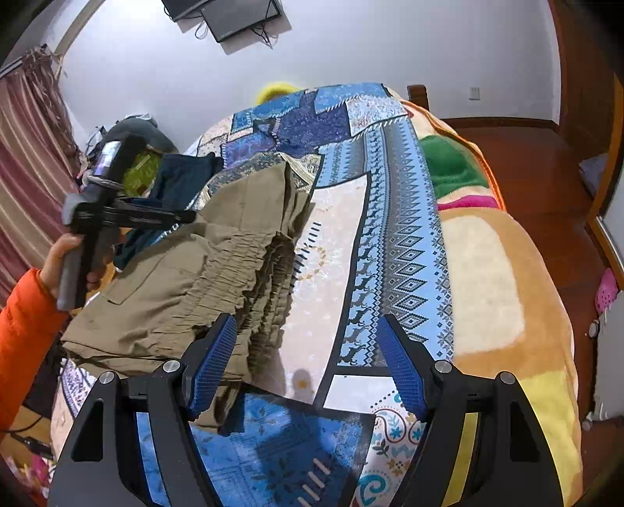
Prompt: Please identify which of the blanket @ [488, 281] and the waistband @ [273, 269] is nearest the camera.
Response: The blanket

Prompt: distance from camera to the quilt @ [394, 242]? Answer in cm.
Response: 20.6 cm

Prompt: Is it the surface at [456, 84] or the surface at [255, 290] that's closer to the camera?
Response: The surface at [255, 290]

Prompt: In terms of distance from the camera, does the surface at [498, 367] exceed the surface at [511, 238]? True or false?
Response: False

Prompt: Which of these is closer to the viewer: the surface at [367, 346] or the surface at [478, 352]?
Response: The surface at [478, 352]

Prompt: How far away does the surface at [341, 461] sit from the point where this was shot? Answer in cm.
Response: 10.6 cm

